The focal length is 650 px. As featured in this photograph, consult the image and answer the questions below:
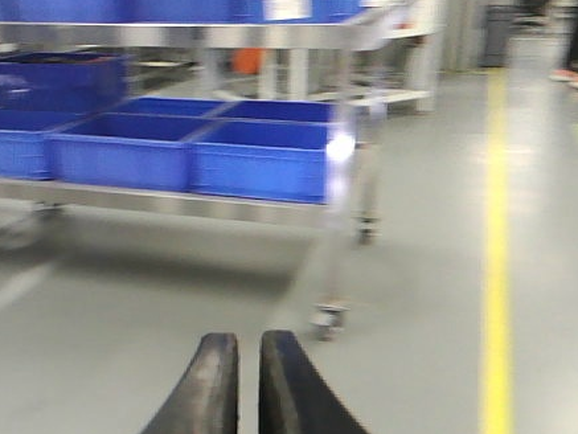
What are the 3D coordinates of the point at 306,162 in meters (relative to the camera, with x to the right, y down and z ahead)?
(0.048, -0.156, 1.857)

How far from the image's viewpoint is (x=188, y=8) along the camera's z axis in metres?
1.89

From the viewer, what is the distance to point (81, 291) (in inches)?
86.80

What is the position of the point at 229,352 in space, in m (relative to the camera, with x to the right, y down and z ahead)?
(-0.010, 0.022, 0.108)

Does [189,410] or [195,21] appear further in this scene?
[195,21]

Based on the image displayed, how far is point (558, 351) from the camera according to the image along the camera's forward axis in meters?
1.87

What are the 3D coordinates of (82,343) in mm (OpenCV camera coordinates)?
(-608, 373, 1898)

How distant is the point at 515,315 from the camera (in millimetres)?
2062

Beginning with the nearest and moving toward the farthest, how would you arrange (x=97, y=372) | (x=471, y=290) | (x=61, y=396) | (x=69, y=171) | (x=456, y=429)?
1. (x=456, y=429)
2. (x=61, y=396)
3. (x=97, y=372)
4. (x=69, y=171)
5. (x=471, y=290)

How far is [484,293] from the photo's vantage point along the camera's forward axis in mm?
2202

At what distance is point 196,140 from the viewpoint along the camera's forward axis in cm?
196.1

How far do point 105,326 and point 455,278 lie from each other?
3.878ft

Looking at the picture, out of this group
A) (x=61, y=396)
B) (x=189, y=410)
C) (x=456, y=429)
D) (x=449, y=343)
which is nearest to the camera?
(x=189, y=410)

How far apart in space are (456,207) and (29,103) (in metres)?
1.85

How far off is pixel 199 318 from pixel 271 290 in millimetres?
294

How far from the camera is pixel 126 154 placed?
6.496ft

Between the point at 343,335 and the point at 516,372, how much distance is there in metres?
0.47

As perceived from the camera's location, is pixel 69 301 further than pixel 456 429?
Yes

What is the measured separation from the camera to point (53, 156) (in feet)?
6.78

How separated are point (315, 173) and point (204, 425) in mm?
1790

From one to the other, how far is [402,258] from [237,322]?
735 millimetres

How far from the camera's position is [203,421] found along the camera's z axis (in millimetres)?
84

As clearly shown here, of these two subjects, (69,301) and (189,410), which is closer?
(189,410)
